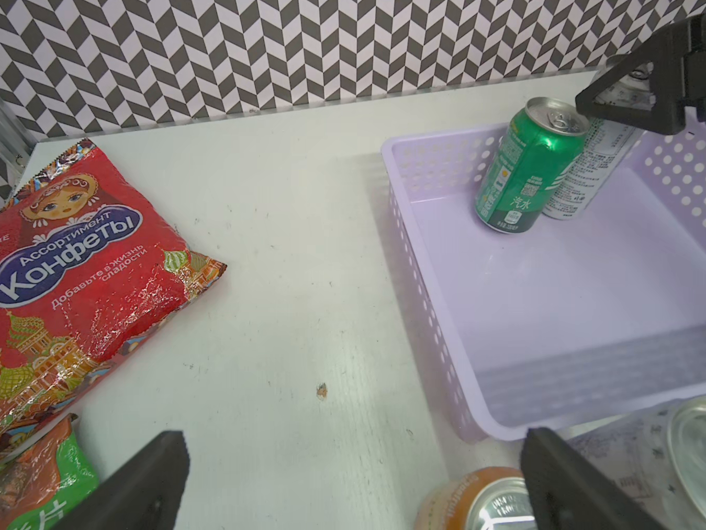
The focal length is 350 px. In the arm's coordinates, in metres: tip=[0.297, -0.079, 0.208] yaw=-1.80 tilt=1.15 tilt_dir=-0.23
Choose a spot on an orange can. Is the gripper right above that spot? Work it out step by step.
Orange can: pixel (483, 500)
Where the gripper would land: (342, 503)
Error right in the picture ≈ 0.065 m
Error up in the picture ≈ -0.006 m
Picture right, in the arm's axes = (cos(yaw), sin(yaw)) = (cos(-1.80), sin(-1.80)) = (-0.227, -0.974)
Picture up, in the arm's axes = (-sin(yaw), cos(yaw)) = (0.974, -0.227)
Move = error right × picture right + error up × picture up = 0.065 × (-0.227, -0.974) + (-0.006) × (0.974, -0.227) = (-0.021, -0.062) m
New position = tip + move = (0.297, -0.079) + (-0.021, -0.062) = (0.276, -0.141) m
Distance to move = √((-0.021)² + (-0.062)²) = 0.065 m
Lined up (within 0.02 m)? 0.065 ≥ 0.02, so no
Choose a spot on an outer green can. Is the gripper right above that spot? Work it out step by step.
Outer green can: pixel (542, 142)
Where the gripper would land: (342, 503)
Error right in the picture ≈ 0.172 m
Error up in the picture ≈ 0.224 m
Picture right, in the arm's axes = (cos(yaw), sin(yaw)) = (cos(-1.80), sin(-1.80)) = (-0.227, -0.974)
Picture up, in the arm's axes = (-sin(yaw), cos(yaw)) = (0.974, -0.227)
Move = error right × picture right + error up × picture up = 0.172 × (-0.227, -0.974) + 0.224 × (0.974, -0.227) = (0.179, -0.218) m
New position = tip + move = (0.297, -0.079) + (0.179, -0.218) = (0.476, -0.297) m
Distance to move = √(0.179² + (-0.218)²) = 0.282 m
Lined up (within 0.02 m)? 0.282 ≥ 0.02, so no
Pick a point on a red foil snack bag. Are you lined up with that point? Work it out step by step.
Red foil snack bag: pixel (26, 306)
Where the gripper would land: (342, 503)
Error right in the picture ≈ -0.268 m
Error up in the picture ≈ 0.126 m
Picture right, in the arm's axes = (cos(yaw), sin(yaw)) = (cos(-1.80), sin(-1.80)) = (-0.227, -0.974)
Picture up, in the arm's axes = (-sin(yaw), cos(yaw)) = (0.974, -0.227)
Move = error right × picture right + error up × picture up = -0.268 × (-0.227, -0.974) + 0.126 × (0.974, -0.227) = (0.184, 0.232) m
New position = tip + move = (0.297, -0.079) + (0.184, 0.232) = (0.481, 0.153) m
Distance to move = √(0.184² + 0.232²) = 0.296 m
Lined up (within 0.02 m)? 0.296 ≥ 0.02, so no
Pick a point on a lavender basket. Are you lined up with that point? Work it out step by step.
Lavender basket: pixel (633, 306)
Where the gripper would land: (342, 503)
Error right in the picture ≈ 0.276 m
Error up in the picture ≈ 0.141 m
Picture right, in the arm's axes = (cos(yaw), sin(yaw)) = (cos(-1.80), sin(-1.80)) = (-0.227, -0.974)
Picture up, in the arm's axes = (-sin(yaw), cos(yaw)) = (0.974, -0.227)
Move = error right × picture right + error up × picture up = 0.276 × (-0.227, -0.974) + 0.141 × (0.974, -0.227) = (0.075, -0.301) m
New position = tip + move = (0.297, -0.079) + (0.075, -0.301) = (0.372, -0.380) m
Distance to move = √(0.075² + (-0.301)²) = 0.310 m
Lined up (within 0.02 m)? 0.310 ≥ 0.02, so no
